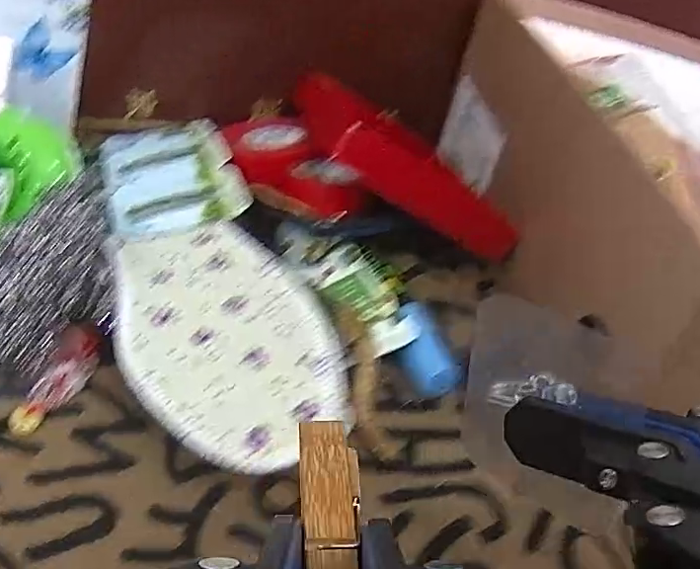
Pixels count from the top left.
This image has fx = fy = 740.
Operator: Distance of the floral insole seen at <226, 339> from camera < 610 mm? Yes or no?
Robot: Yes
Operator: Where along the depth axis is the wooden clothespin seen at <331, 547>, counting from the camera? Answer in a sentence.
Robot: I'd estimate 125 mm.
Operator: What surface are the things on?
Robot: Brown surface with black lettering
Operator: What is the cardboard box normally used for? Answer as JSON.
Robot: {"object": "cardboard box", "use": "storing or shipping things"}
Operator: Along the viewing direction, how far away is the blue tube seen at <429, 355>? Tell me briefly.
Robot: Looks like 310 mm.
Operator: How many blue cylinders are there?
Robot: Just one
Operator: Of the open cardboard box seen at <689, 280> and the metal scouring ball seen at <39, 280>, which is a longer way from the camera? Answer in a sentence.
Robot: That's the metal scouring ball.
